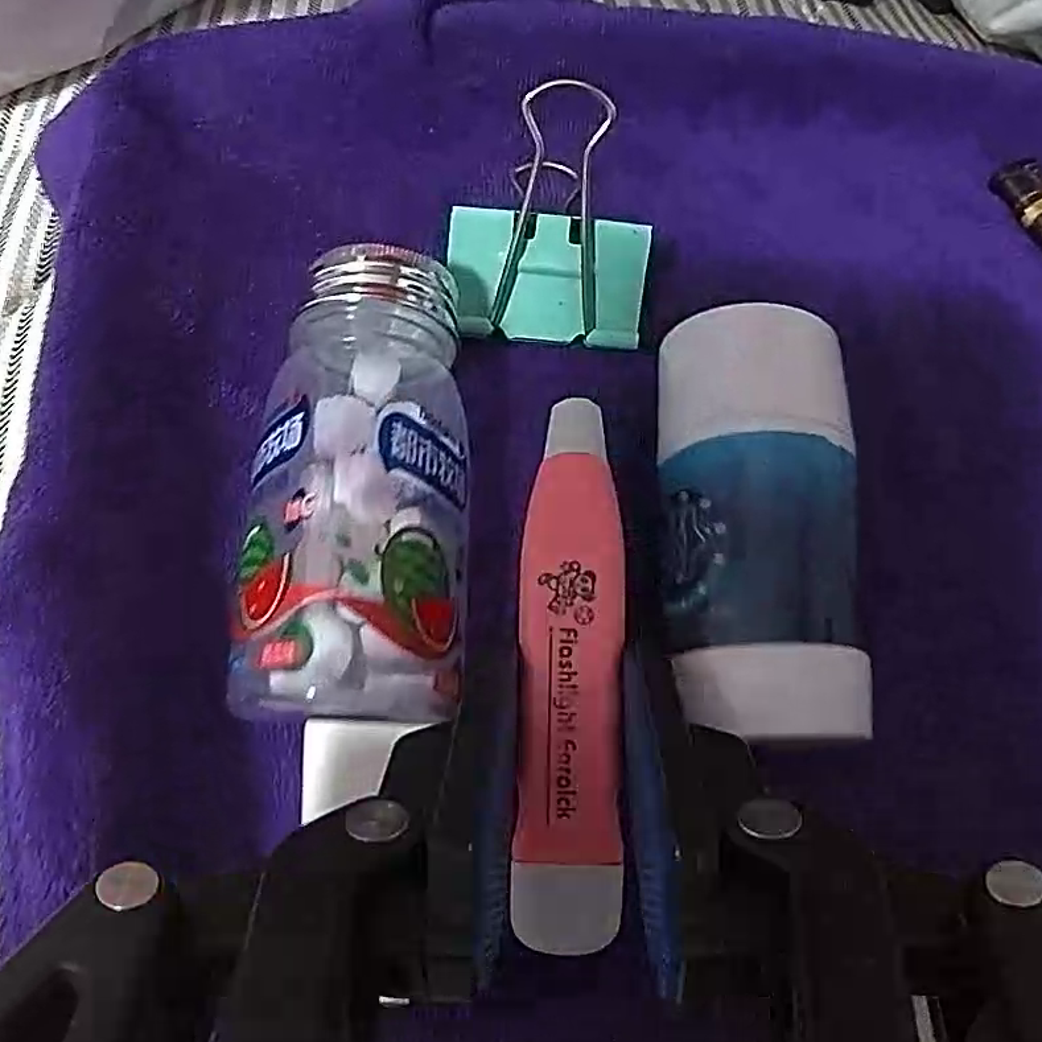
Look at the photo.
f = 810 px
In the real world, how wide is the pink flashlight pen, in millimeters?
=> Probably around 14 mm.
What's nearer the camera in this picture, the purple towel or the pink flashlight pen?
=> The pink flashlight pen is closer.
